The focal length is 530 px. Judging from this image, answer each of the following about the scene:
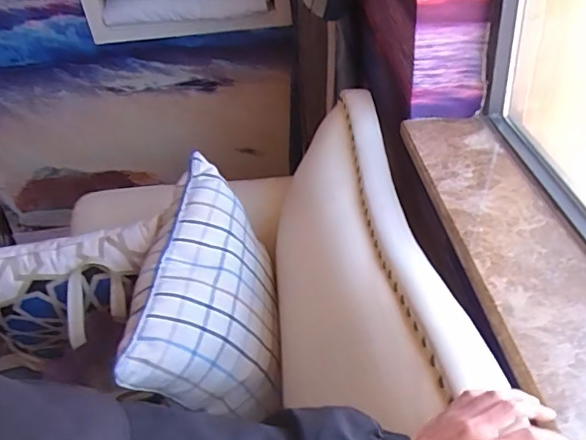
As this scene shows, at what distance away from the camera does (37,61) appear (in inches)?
68.24

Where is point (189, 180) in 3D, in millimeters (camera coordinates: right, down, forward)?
(-188, -72, 1002)

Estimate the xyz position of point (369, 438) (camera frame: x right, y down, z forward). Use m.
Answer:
(0.063, 0.178, 0.432)

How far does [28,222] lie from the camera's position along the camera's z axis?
6.505 feet

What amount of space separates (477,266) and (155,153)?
143.9cm

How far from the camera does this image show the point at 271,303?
0.988m

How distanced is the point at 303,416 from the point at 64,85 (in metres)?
1.632

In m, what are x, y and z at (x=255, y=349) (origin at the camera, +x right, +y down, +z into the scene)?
(-0.061, 0.215, 0.897)

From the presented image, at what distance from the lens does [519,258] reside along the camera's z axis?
69.1cm

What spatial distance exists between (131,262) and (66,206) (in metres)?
1.099

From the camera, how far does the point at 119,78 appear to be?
5.809 feet

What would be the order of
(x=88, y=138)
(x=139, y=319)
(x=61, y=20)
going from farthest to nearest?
(x=88, y=138), (x=61, y=20), (x=139, y=319)

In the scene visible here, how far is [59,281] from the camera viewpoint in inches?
39.04

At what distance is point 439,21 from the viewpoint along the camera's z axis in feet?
2.960

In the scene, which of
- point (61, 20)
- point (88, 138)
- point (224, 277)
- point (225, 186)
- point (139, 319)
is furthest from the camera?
point (88, 138)

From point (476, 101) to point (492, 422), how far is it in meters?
0.667

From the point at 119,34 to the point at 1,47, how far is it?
14.21 inches

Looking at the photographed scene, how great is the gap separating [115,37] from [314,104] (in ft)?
2.102

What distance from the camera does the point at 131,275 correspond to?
1.005m

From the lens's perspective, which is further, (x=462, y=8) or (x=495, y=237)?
(x=462, y=8)

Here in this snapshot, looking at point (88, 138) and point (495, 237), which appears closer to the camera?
point (495, 237)

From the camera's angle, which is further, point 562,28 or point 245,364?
point 562,28

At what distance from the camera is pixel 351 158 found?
1026 millimetres
